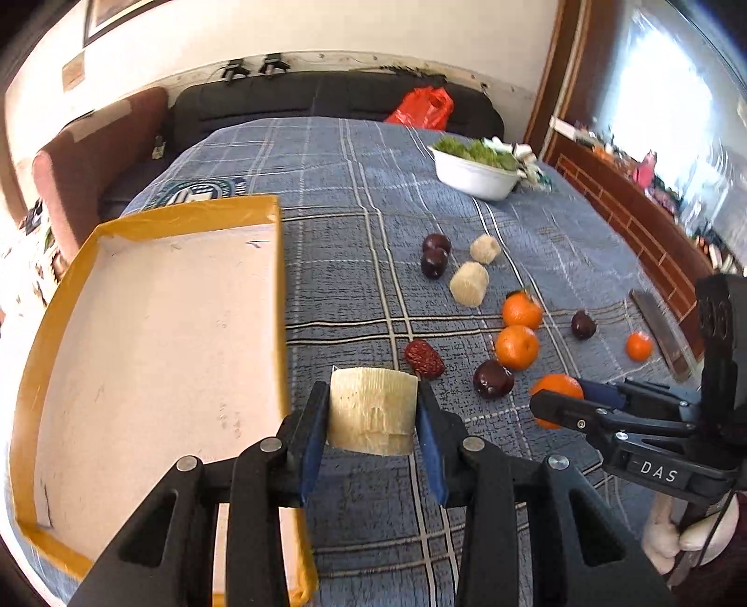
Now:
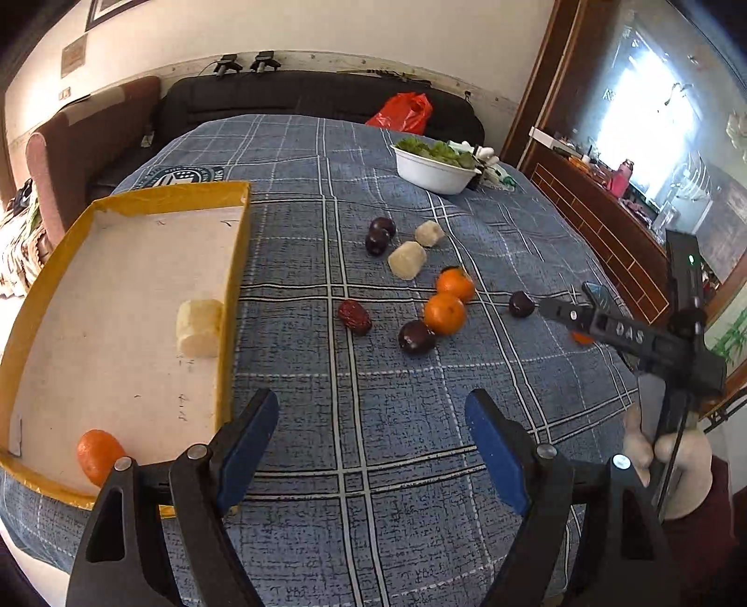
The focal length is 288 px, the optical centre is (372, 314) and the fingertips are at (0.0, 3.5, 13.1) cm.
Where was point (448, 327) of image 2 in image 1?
[523, 363]
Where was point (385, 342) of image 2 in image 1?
[458, 385]
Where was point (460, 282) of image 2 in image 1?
[528, 308]
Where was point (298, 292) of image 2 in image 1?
[354, 331]
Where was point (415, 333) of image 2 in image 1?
[492, 375]
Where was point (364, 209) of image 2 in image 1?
[412, 223]
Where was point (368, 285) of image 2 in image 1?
[431, 316]
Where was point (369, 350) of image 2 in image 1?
[443, 397]
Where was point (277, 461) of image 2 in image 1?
[355, 535]
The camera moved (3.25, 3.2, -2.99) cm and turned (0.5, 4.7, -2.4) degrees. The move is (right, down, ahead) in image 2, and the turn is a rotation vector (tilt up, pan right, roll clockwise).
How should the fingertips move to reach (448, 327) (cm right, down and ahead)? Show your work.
Match in image 1: (523, 363)
Lens distortion: too large to triangulate
Depth ~ 22.8 cm
Right of the camera ~ 6.2 cm
Down from the camera ~ 1.1 cm
Offset = (right, down, depth) - fingertips = (6.2, 1.1, 22.8) - (0.0, 3.5, 13.1) = (6.2, -2.4, 9.7) cm
Between the fingers? no
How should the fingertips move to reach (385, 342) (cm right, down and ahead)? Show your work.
Match in image 1: (458, 385)
Lens distortion: too large to triangulate
Depth ~ 22.6 cm
Right of the camera = (x - centre x) * depth / focal length = (385 - 372) * 22.6 / 288 = 1.0 cm
Down from the camera = (y - centre y) * depth / focal length = (342 - 314) * 22.6 / 288 = 2.2 cm
Offset = (right, down, depth) - fingertips = (1.0, 2.2, 22.6) - (0.0, 3.5, 13.1) = (1.0, -1.3, 9.5) cm
Between the fingers? no
